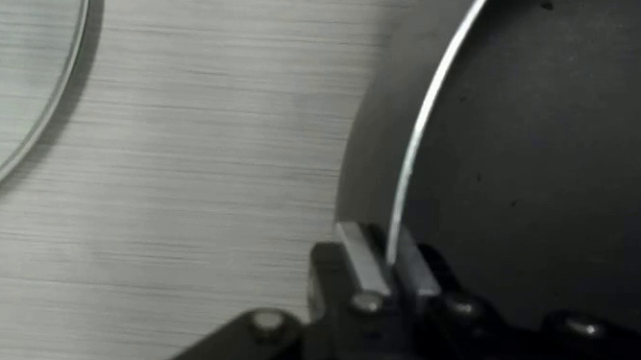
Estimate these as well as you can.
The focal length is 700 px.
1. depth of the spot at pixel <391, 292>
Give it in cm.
13.7 centimetres
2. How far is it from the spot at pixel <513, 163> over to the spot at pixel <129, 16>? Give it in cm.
17.7 centimetres
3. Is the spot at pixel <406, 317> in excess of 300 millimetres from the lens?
Nope
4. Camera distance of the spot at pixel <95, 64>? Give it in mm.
306 millimetres
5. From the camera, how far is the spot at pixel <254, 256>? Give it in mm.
329 millimetres
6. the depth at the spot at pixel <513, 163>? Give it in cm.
21.9 centimetres
